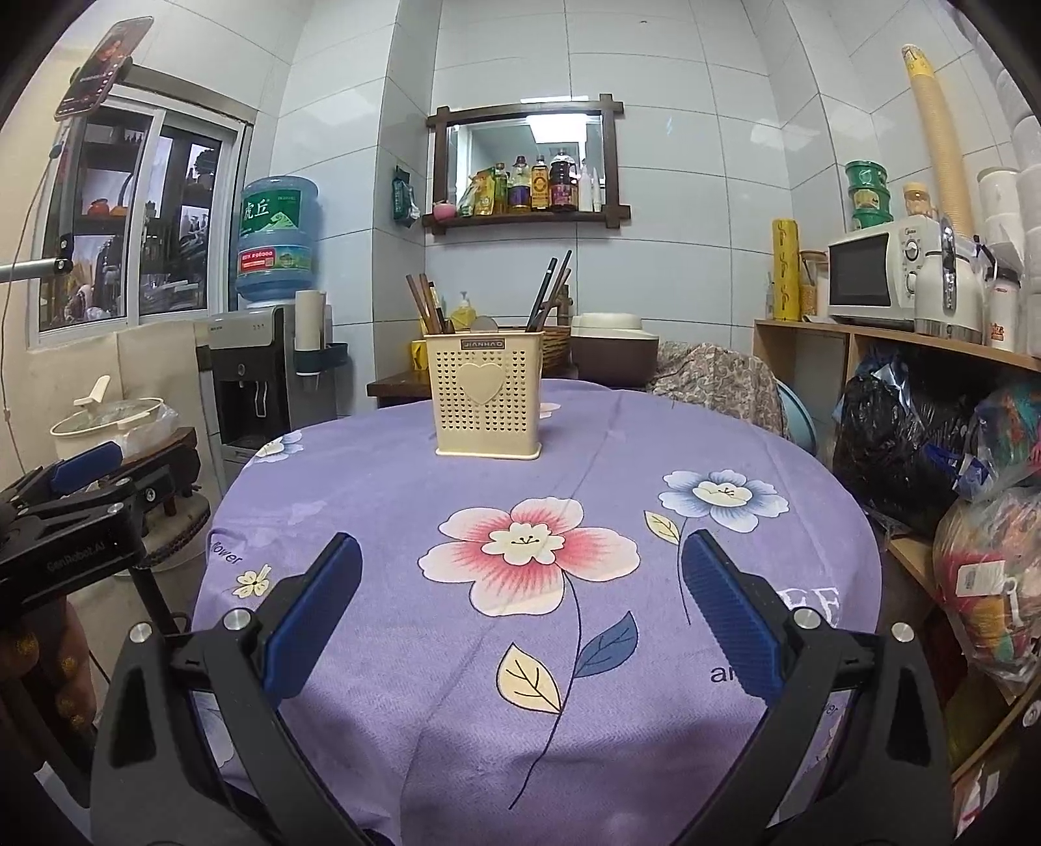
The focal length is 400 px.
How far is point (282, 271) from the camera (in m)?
0.949
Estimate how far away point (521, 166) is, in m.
1.259
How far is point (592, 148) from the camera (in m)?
1.263
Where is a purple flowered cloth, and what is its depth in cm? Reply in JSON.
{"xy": [514, 679], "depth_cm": 17.6}
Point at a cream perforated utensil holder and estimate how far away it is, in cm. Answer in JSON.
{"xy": [486, 377], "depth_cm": 47.3}
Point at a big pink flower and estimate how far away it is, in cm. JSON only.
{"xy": [514, 556], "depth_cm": 29.2}
